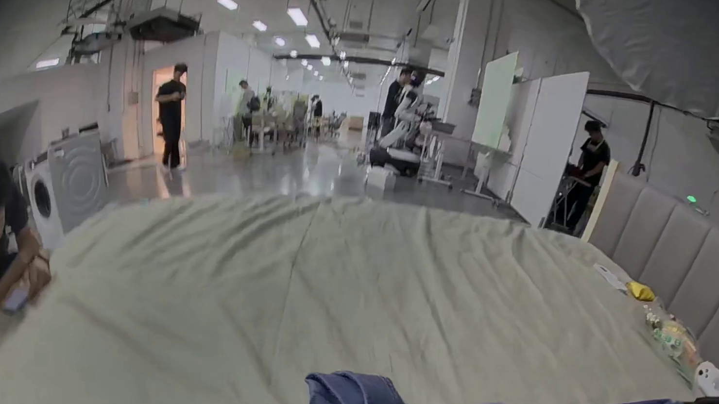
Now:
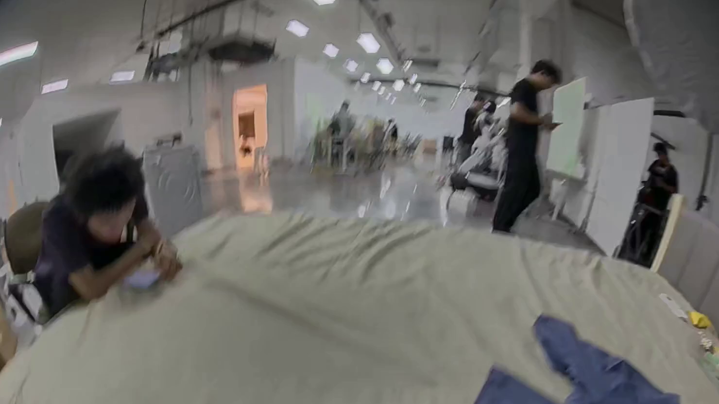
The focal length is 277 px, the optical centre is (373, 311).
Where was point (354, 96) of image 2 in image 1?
[279, 74]
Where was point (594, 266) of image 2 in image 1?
[516, 237]
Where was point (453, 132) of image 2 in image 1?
[378, 108]
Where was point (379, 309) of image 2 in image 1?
[222, 310]
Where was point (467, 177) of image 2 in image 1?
[388, 153]
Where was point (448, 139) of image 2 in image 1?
[373, 115]
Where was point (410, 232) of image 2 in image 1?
[294, 209]
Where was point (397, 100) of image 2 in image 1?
[325, 77]
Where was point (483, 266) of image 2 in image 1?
[373, 242]
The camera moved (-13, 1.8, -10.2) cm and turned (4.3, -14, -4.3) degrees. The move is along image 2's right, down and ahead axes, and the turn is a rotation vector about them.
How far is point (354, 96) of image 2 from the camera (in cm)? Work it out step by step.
Match in image 1: (279, 74)
Lens distortion: too large to triangulate
Depth ≈ 547.2 cm
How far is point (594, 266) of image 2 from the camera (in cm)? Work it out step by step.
Match in image 1: (516, 237)
Lens distortion: too large to triangulate
Depth ≈ 75.6 cm
